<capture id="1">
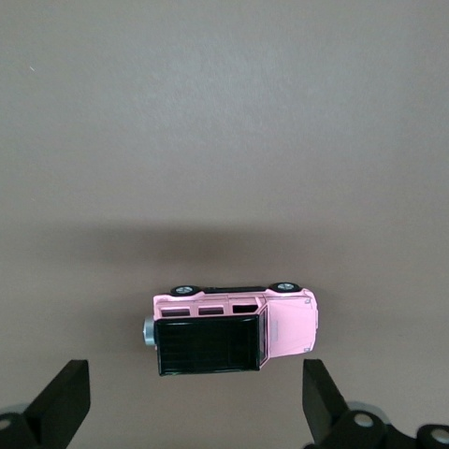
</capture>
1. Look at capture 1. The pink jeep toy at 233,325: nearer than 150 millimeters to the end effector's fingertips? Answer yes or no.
yes
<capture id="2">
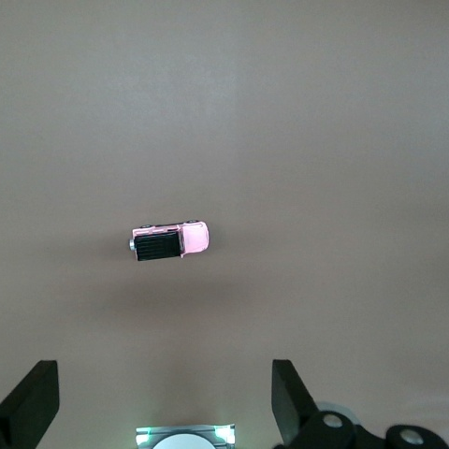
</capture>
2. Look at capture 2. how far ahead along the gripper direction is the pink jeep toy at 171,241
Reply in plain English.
Close to 424 millimeters.
